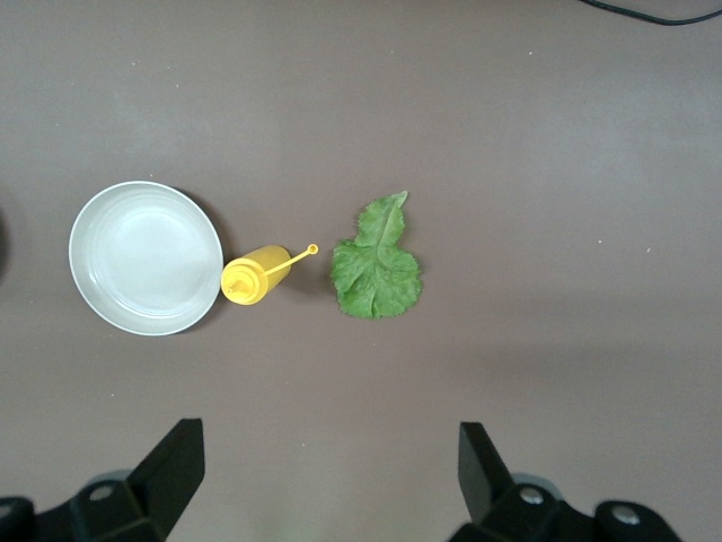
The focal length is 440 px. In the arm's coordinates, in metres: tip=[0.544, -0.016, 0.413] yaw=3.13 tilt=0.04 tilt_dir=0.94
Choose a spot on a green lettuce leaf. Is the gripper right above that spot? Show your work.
Green lettuce leaf: pixel (375, 276)
Spot straight below the gripper: (359, 273)
Offset right in the image ≈ 0.019 m
Offset up in the image ≈ -0.005 m
Image right, in the arm's axes = (cos(yaw), sin(yaw)) = (cos(3.13), sin(3.13)) = (-1.000, 0.012)
Image up, in the arm's axes = (-sin(yaw), cos(yaw)) = (-0.012, -1.000)
Move = offset right × image right + offset up × image up = 0.019 × (-1.000, 0.012) + (-0.005) × (-0.012, -1.000) = (-0.019, 0.005) m
Target = tip + move = (0.544, -0.016) + (-0.019, 0.005) = (0.525, -0.011) m
Length of the move = √((-0.019)² + 0.005²) = 0.01965 m
Lined up (within 0.02 m)? 0.01965 < 0.02, so yes
